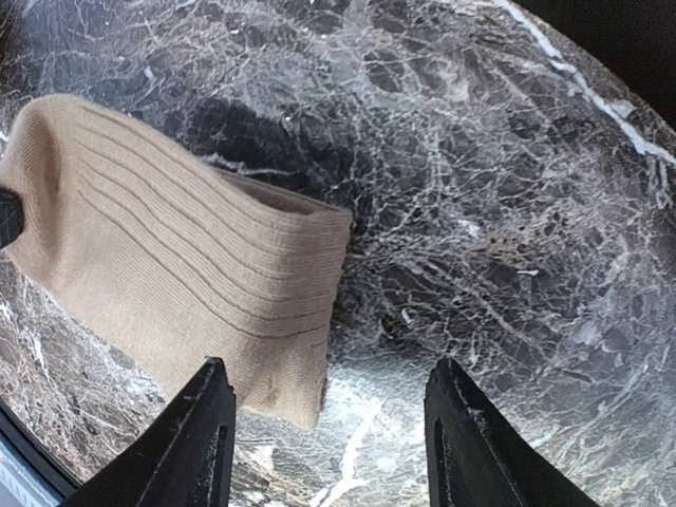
- what depth is the point at [148, 283] at
No need to be exact.
- It's 11cm away.
- is the point at [540, 133] nearer to camera compared to the point at [173, 110]
True or false?
- True.
- How far from the camera would you say the point at [96, 34] is? No need to be exact.
- I'd say 15cm.
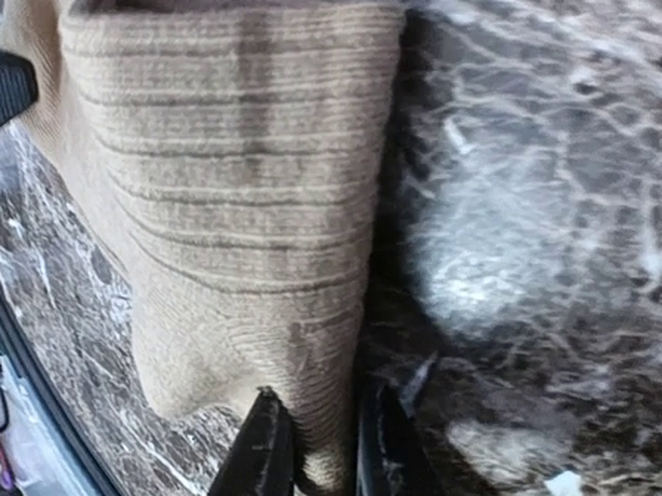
- what depth is the point at [297, 264] at
No need to be exact.
- It's 7cm away.
- How far from the camera would you say the point at [284, 228] is? No need to be exact.
- I'd say 7cm.
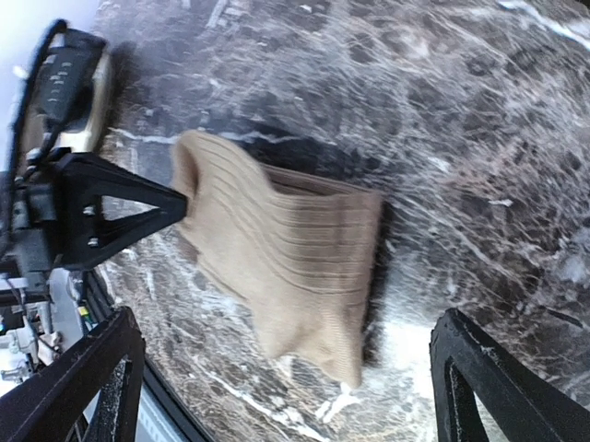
- what depth is the point at [210, 163] at
No need to be exact.
- It's 17cm away.
- How far from the camera would you say the point at [424, 373] is? No need to be exact.
- I'd say 12cm.
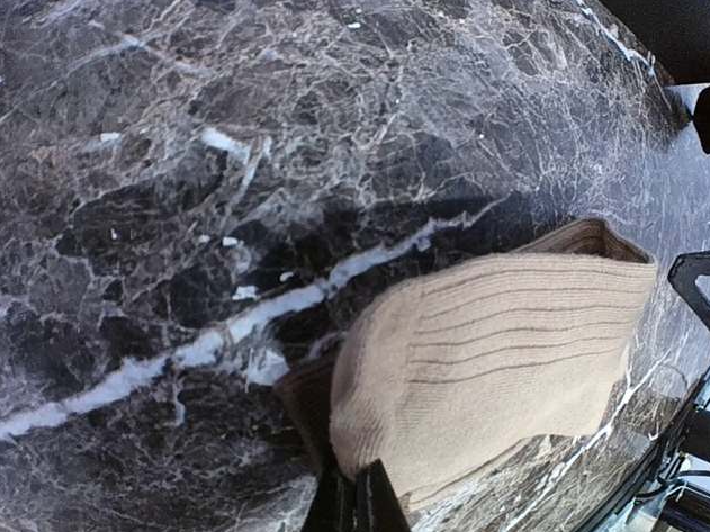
- what depth is the point at [149, 260] at
No need to be exact.
- It's 7cm away.
- How far from the camera would you say the point at [72, 506] is? No need to be exact.
- I'd say 7cm.
